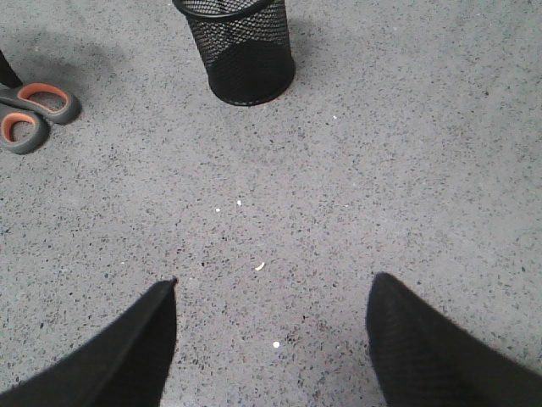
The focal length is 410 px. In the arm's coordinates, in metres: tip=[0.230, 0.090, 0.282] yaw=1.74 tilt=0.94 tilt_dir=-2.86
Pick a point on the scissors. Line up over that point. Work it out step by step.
Scissors: pixel (18, 109)
Where the gripper would land: (320, 391)
Offset right in the image: about -0.262 m
Offset up in the image: about 0.254 m
Image right, in the arm's axes = (cos(yaw), sin(yaw)) = (cos(1.74), sin(1.74)) = (-0.168, 0.986)
Image up, in the arm's axes = (-sin(yaw), cos(yaw)) = (-0.986, -0.168)
Move = offset right * image right + offset up * image up = -0.262 * (-0.168, 0.986) + 0.254 * (-0.986, -0.168) = (-0.206, -0.301) m
New position = tip + move = (0.230, 0.090) + (-0.206, -0.301) = (0.024, -0.211) m
Length of the move = sqrt((-0.206)^2 + (-0.301)^2) = 0.365 m
Lined up before moving (within 0.02 m)? 0.365 >= 0.02, so no
